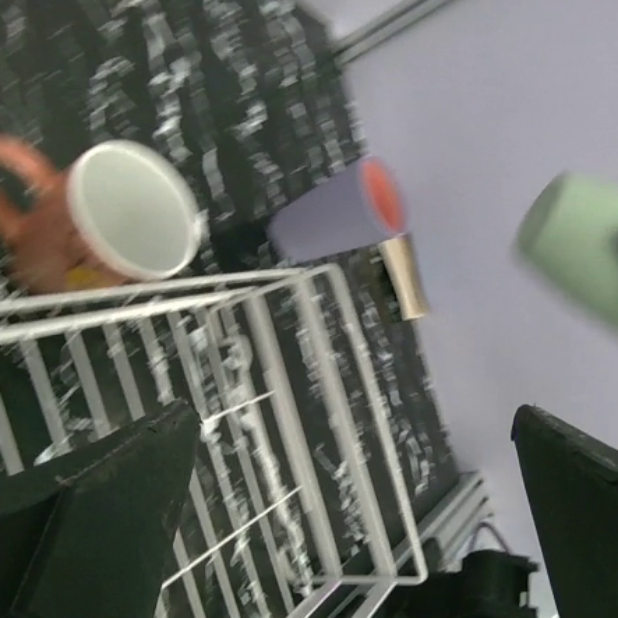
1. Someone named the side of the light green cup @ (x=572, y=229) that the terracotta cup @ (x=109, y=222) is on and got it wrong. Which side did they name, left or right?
Right
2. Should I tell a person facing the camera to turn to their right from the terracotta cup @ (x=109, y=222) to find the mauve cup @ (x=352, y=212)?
No
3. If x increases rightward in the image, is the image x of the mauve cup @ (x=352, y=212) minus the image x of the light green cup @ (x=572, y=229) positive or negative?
Negative
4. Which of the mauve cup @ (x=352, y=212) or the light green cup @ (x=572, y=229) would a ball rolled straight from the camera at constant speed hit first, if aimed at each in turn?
The light green cup
